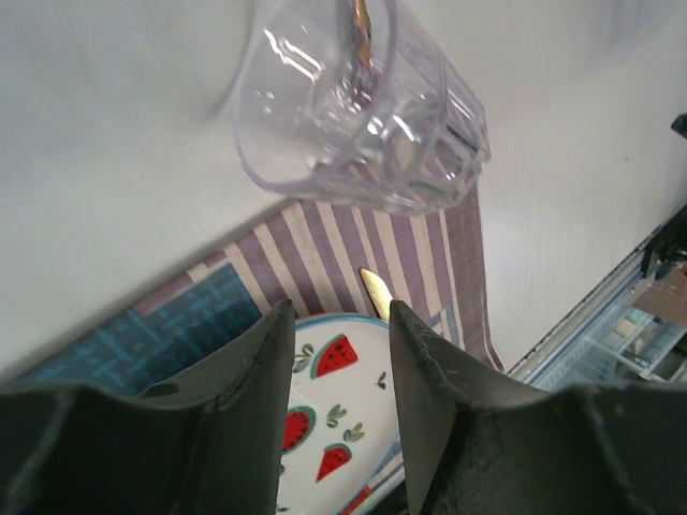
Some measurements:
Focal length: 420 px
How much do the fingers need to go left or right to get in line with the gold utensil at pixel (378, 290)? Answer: right 2.4 cm
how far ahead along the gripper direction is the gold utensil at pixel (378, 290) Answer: 8.2 cm
